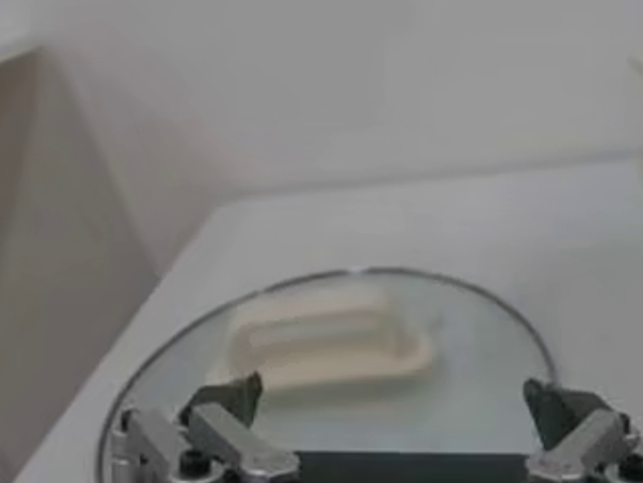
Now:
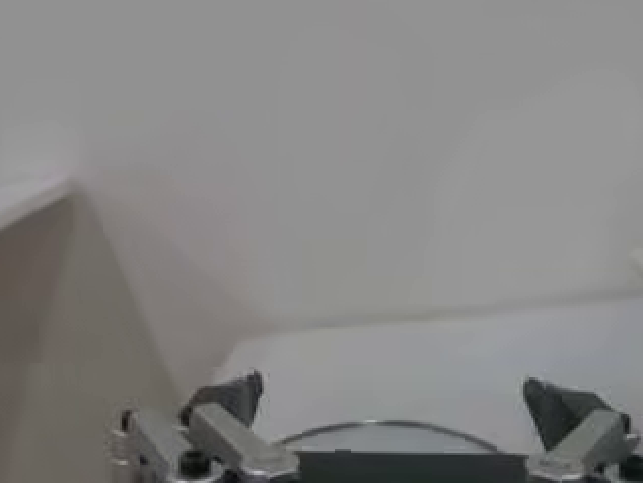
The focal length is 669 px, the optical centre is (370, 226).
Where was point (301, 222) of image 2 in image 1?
[279, 82]
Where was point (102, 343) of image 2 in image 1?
[74, 214]
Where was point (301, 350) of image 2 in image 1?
[279, 213]
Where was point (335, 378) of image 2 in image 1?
[315, 236]
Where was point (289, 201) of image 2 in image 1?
[266, 60]
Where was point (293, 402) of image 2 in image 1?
[272, 258]
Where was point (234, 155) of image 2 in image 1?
[207, 9]
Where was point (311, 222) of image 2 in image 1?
[289, 82]
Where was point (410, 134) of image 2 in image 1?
out of view
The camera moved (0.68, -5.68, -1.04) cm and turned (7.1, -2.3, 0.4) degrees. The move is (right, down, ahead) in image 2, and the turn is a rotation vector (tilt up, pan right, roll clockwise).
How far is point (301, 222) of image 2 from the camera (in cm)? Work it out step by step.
Same point in image 1: (279, 82)
Lens distortion: small
Without the rotation = (279, 82) rotated by (-7.1, 2.3, -0.4) degrees = (307, 168)
Parallax in y = 168 − 222 = -54 px
Pixels from centre = 168 − 226 = -58 px
Depth = (focal length × move down − pixels from centre × move ahead) / parallax = (669 × (-5.68) − (-58) × (-1.04)) / (-54) = (-3799.92 − 60.32) / (-54) = -3860.24 / (-54) = 71.5 cm
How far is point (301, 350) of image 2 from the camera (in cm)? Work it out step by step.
Same point in image 1: (279, 213)
Lens distortion: small
Without the rotation = (279, 213) rotated by (-7.1, 2.3, -0.4) degrees = (306, 297)
Parallax in y = 297 − 350 = -53 px
Pixels from centre = 297 − 226 = 71 px
Depth = (focal length × move down − pixels from centre × move ahead) / parallax = (669 × (-5.68) − 71 × (-1.04)) / (-53) = (-3799.92 − (-73.84)) / (-53) = -3726.08 / (-53) = 70.3 cm
